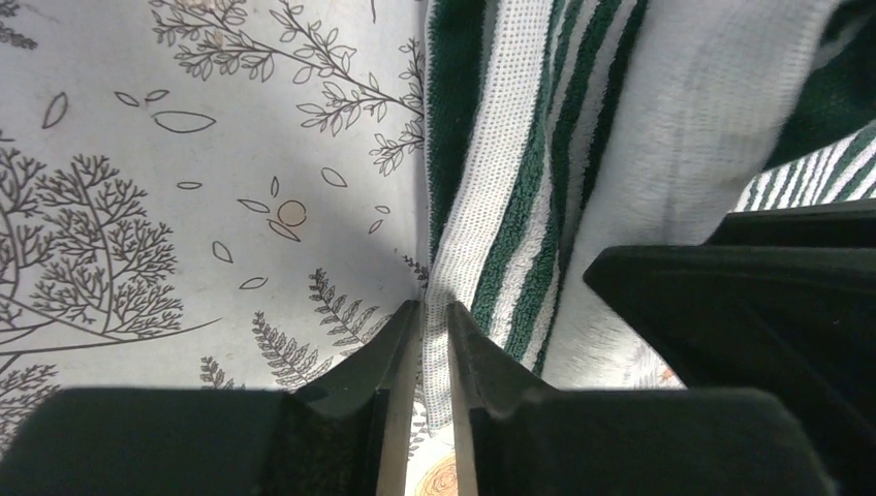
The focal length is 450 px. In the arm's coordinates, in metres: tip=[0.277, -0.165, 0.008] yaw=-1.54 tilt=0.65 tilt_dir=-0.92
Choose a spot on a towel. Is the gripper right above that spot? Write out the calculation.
Towel: pixel (573, 71)
Spot straight below the gripper: (432, 310)
Gap right in the picture ≈ 0.040 m
Gap up in the picture ≈ 0.074 m
Picture right, in the arm's axes = (cos(yaw), sin(yaw)) = (cos(-1.54), sin(-1.54)) = (0.031, -1.000)
Picture up, in the arm's axes = (-sin(yaw), cos(yaw)) = (1.000, 0.031)
Move = gap right · picture right + gap up · picture up = 0.040 · (0.031, -1.000) + 0.074 · (1.000, 0.031) = (0.075, -0.038) m
Target = tip + move = (0.277, -0.165) + (0.075, -0.038) = (0.352, -0.203) m
Distance to move = √(0.075² + (-0.038)²) = 0.084 m
Lined up (within 0.02 m)? 0.084 ≥ 0.02, so no
